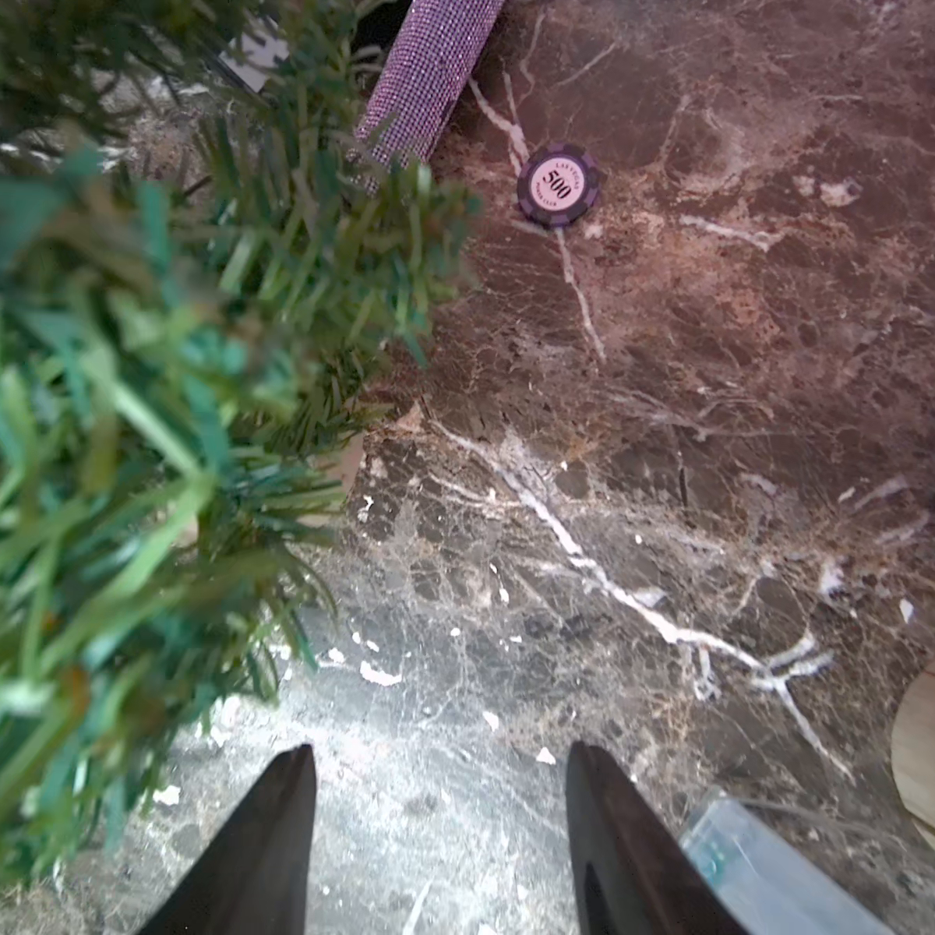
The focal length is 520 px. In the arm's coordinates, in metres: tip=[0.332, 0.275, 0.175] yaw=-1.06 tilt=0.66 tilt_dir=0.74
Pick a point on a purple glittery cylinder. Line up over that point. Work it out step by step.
Purple glittery cylinder: at (425, 74)
Spot straight below the gripper: (493, 657)
Error right in the picture ≈ -0.026 m
Error up in the picture ≈ 0.261 m
Picture right, in the arm's axes = (cos(yaw), sin(yaw)) = (cos(-1.06), sin(-1.06)) = (0.489, -0.872)
Picture up, in the arm's axes = (-sin(yaw), cos(yaw)) = (0.872, 0.489)
Move = error right * picture right + error up * picture up = -0.026 * (0.489, -0.872) + 0.261 * (0.872, 0.489) = (0.215, 0.150) m
Target = tip + move = (0.332, 0.275) + (0.215, 0.150) = (0.547, 0.425) m
Length of the move = sqrt(0.215^2 + 0.150^2) = 0.262 m
Already lined up (within 0.02 m)? 0.262 >= 0.02, so no
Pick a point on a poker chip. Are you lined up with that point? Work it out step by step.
Poker chip: at (557, 187)
Spot straight below the gripper: (493, 657)
Error right in the picture ≈ 0.037 m
Error up in the picture ≈ 0.218 m
Picture right, in the arm's axes = (cos(yaw), sin(yaw)) = (cos(-1.06), sin(-1.06)) = (0.489, -0.872)
Picture up, in the arm's axes = (-sin(yaw), cos(yaw)) = (0.872, 0.489)
Move = error right * picture right + error up * picture up = 0.037 * (0.489, -0.872) + 0.218 * (0.872, 0.489) = (0.208, 0.074) m
Target = tip + move = (0.332, 0.275) + (0.208, 0.074) = (0.540, 0.349) m
Length of the move = sqrt(0.208^2 + 0.074^2) = 0.221 m
Lined up (within 0.02 m)? 0.221 >= 0.02, so no
